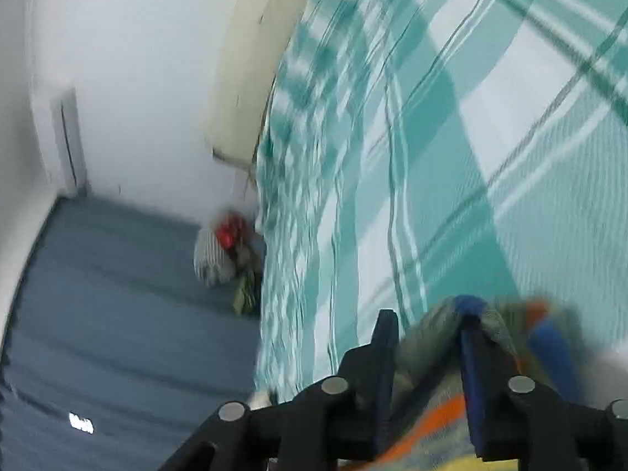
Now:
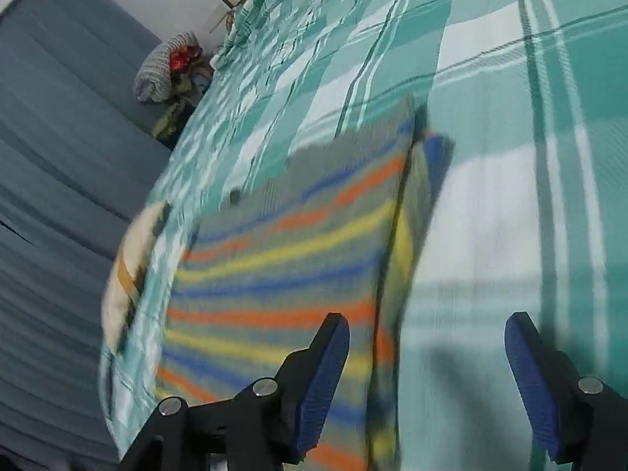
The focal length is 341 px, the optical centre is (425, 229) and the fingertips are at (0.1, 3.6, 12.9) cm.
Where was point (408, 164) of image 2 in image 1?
[525, 367]
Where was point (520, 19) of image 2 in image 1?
[550, 43]
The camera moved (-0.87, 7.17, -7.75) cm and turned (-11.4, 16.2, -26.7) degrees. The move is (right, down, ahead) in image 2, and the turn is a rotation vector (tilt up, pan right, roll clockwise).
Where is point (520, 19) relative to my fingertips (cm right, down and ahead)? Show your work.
Match in image 1: (550, 43)
Lens distortion: too large to triangulate
Depth by eye ~ 21.8 cm
Right of the camera ~ 7.2 cm
Down from the camera ~ -16.2 cm
From the fingertips = (right, down, depth) - fingertips = (7.2, -16.2, 21.8) - (0.1, 3.6, 12.9) = (7.1, -19.8, 8.9) cm
Between the fingers? no
